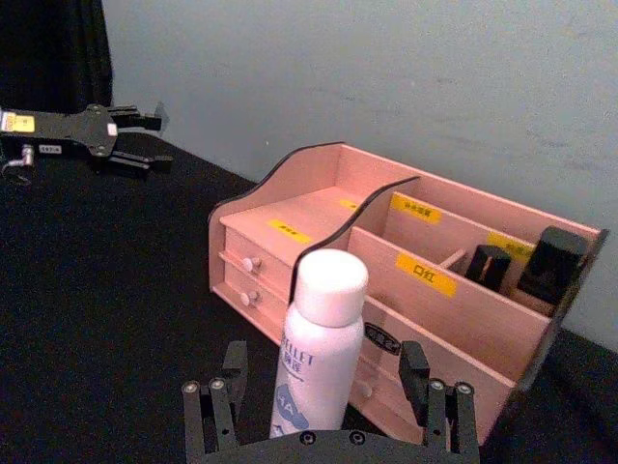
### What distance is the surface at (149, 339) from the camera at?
About 32.4 centimeters

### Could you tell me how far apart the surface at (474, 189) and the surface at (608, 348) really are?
About 23.5 centimeters

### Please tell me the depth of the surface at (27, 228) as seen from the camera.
About 45.8 centimeters

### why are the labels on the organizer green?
they're yellow, not green

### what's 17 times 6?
it's 102

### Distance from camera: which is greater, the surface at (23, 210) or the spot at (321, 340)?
The surface at (23, 210)

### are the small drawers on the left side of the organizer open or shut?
They're shut.

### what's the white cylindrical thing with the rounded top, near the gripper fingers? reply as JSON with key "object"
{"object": "bottle"}

